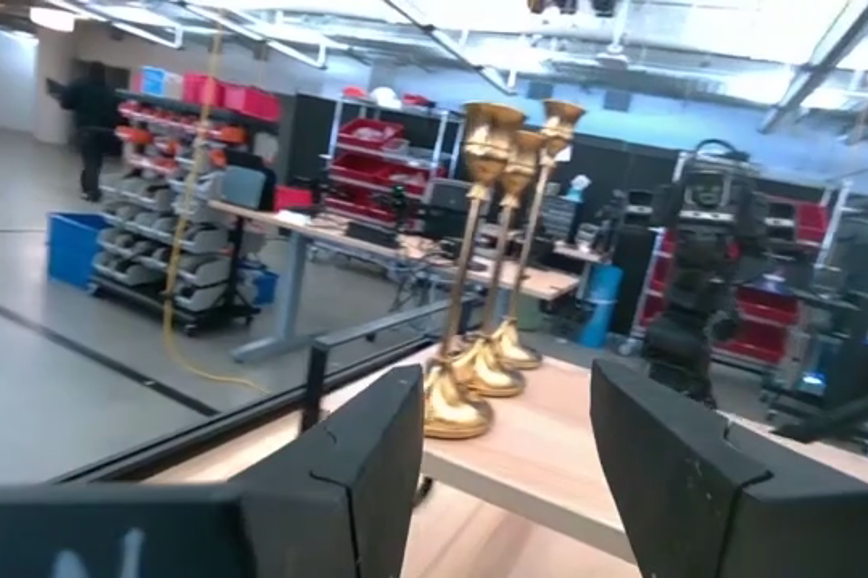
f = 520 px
> Across and up/down, how far is the gold candle stick holder at (x=456, y=411) from where the TCP is pointing?
Left by 1.4 centimetres / down by 9.6 centimetres
> gripper pushed 33 centimetres where it points... still short of the gold candle stick holder at (x=456, y=411)?
No
